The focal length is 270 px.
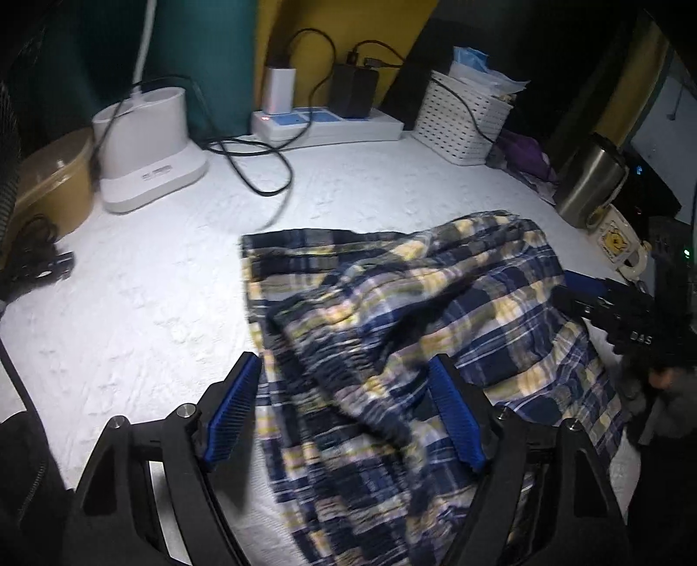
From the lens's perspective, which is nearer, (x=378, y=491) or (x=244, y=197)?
(x=378, y=491)

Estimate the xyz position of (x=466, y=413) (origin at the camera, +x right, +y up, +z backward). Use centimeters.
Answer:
(3.8, -4.0, -7.3)

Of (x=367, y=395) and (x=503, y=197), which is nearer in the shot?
(x=367, y=395)

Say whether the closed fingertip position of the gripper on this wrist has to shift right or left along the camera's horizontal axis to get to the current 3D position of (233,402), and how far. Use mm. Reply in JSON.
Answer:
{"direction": "left", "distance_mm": 39}

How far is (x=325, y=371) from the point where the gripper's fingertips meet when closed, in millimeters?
36

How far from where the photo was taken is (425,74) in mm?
269

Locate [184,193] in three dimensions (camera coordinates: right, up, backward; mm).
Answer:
(-132, 77, -178)

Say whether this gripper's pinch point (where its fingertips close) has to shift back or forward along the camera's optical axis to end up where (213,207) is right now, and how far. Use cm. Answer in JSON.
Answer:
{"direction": "forward", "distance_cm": 4.5}

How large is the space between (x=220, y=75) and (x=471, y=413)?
0.295m

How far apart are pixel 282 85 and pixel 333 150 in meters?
0.098

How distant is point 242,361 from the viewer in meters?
0.101

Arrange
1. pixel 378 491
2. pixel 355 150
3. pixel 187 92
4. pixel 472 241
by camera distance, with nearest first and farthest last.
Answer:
pixel 378 491, pixel 472 241, pixel 187 92, pixel 355 150

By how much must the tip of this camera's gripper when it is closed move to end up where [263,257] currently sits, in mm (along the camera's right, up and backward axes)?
(-45, 51, -9)

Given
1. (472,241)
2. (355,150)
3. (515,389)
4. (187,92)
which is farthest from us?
(355,150)

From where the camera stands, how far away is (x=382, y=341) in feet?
0.323

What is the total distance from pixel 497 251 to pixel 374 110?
29.0 cm

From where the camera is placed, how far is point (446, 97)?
0.889 ft

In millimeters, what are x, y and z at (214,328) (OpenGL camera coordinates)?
(-68, -21, -125)

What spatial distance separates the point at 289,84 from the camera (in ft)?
0.736

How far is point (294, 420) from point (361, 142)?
0.305 metres

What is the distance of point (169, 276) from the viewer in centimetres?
13.4

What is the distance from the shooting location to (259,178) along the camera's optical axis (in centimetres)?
20.8

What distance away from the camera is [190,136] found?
0.211 meters

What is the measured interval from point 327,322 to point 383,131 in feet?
0.975

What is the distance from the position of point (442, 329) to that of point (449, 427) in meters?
0.044

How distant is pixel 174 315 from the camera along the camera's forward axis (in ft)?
0.400

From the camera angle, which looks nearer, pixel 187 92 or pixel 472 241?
pixel 472 241
